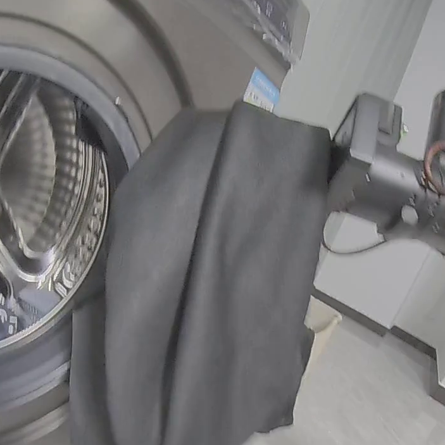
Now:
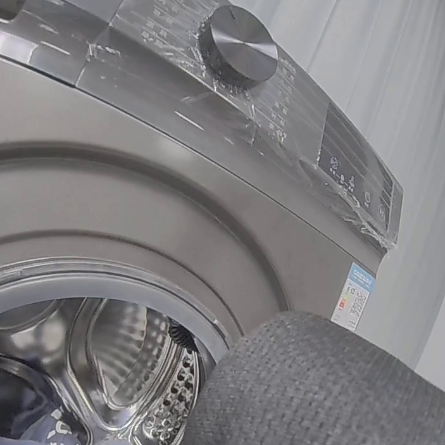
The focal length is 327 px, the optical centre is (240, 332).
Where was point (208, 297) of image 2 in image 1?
[112, 80]
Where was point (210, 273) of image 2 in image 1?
[113, 56]
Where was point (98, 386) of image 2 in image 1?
[13, 233]
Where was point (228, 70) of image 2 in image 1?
out of view
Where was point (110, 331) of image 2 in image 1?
[21, 176]
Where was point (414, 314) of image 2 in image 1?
hidden
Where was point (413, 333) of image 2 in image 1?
hidden
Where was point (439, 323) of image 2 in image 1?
hidden
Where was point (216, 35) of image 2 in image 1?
out of view
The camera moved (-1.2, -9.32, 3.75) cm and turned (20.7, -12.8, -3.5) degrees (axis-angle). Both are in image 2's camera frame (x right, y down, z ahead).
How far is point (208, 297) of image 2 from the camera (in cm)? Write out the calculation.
In image 1: (112, 80)
Lens distortion: too large to triangulate
Depth by eye ≈ 26.4 cm
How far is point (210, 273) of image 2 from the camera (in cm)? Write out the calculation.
In image 1: (113, 56)
Lens distortion: too large to triangulate
Depth by eye ≈ 25.8 cm
